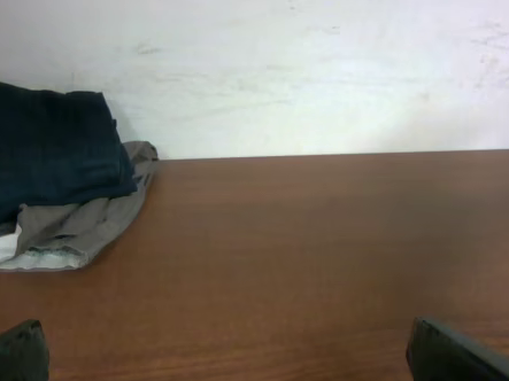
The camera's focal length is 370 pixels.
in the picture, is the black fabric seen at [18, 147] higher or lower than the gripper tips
higher
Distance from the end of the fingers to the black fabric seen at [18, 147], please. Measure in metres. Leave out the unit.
0.45
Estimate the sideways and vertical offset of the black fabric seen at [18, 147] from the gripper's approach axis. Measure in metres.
left 0.26, down 0.06
